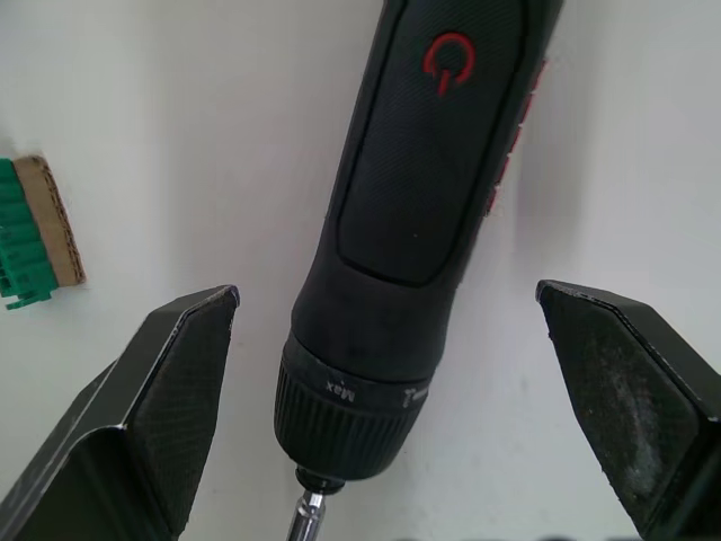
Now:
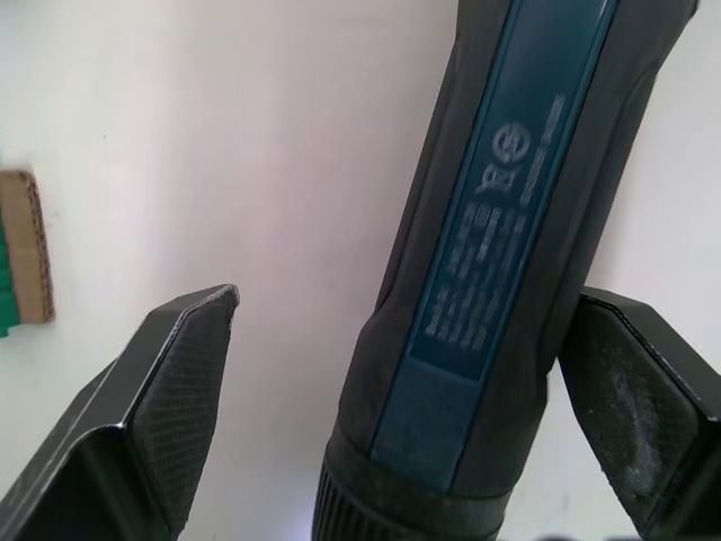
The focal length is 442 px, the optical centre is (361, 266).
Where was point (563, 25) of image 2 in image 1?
out of view
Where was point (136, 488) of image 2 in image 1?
on the gripper
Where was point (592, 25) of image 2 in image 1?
out of view
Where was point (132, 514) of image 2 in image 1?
on the gripper
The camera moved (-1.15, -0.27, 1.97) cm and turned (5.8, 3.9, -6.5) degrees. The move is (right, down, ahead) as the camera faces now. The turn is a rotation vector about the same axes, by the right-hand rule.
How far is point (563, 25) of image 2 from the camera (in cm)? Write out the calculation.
In image 1: out of view, so can't triangulate
Depth by eye ≈ 6.8 cm
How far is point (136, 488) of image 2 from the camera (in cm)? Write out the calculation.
In image 1: it moves with the camera, so can't triangulate
Depth by eye ≈ 6.1 cm
